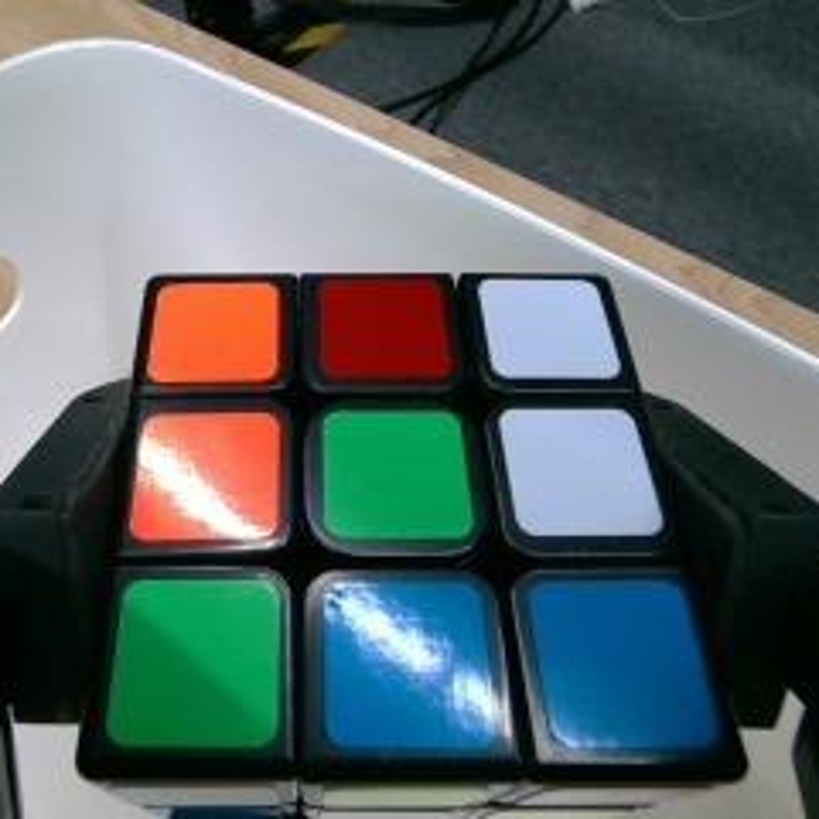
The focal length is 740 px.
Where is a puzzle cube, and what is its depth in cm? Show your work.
Pixel: (404, 520)
Edges: (114, 544), (684, 544)
Size in pixels = 684 - 114 = 570 px
Actual size: about 6.0 cm
Depth = focal length * actual size / size in pixels = 740 * 6.0 / 570 = 7.8 cm
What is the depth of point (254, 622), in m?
0.07
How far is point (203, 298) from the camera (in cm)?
10.0
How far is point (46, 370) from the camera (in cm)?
22.7
